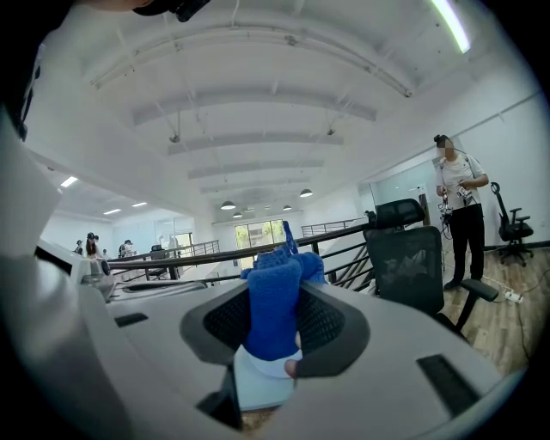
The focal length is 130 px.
### What is the distance between the camera and the cloth seen at <272, 313>?
8 cm.

### Which of these is closer to the viewer: the surface at <216, 290> or the surface at <377, 119>?
The surface at <216, 290>.

### Tell me how far into the scene the surface at <370, 207> sits, measured from the camera.
414 cm.

### Next: the surface at <163, 164> or the surface at <166, 228>, which is closer to the camera?
The surface at <163, 164>.

### What's the range from the camera to the surface at <171, 154>?
268 cm.

### Estimate how far the cloth seen at <272, 313> lies from the surface at <216, 290> in the physical scene.
4 cm.

